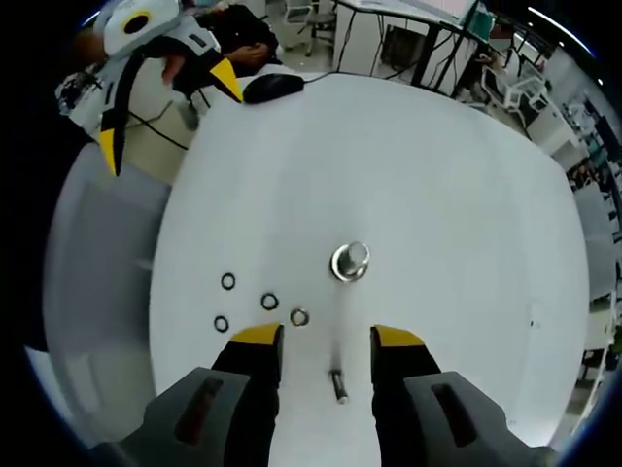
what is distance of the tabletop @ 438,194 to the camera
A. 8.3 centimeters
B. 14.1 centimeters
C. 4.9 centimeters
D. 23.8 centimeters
D
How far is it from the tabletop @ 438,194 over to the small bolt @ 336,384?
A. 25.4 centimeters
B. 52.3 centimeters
A
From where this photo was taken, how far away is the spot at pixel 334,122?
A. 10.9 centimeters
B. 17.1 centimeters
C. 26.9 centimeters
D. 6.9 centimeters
C
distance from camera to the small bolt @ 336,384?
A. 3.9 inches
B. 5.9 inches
B
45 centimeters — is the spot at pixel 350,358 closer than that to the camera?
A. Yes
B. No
A
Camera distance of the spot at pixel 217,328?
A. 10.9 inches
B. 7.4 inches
B
